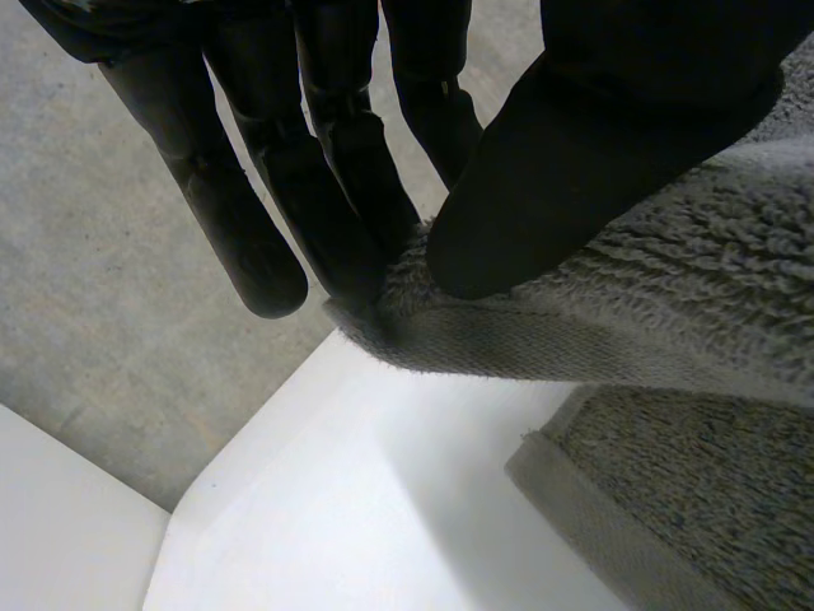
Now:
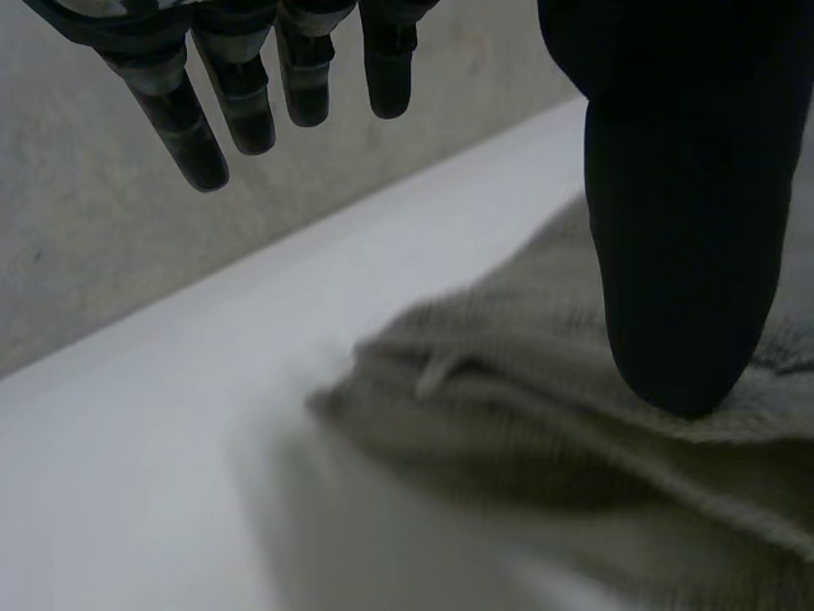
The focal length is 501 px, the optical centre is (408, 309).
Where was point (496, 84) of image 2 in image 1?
out of view
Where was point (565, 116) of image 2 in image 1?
out of view
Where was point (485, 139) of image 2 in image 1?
out of view
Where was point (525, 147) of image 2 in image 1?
out of view
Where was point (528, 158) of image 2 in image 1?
out of view
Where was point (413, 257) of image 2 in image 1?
out of view
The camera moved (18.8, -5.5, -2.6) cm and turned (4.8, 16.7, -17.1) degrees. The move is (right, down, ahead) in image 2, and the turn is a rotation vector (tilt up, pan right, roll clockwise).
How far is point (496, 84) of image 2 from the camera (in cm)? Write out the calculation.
Same point in image 1: out of view, so can't triangulate
Depth ≈ 76.9 cm
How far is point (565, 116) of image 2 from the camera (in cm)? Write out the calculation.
Same point in image 1: out of view, so can't triangulate
Depth ≈ 73.8 cm
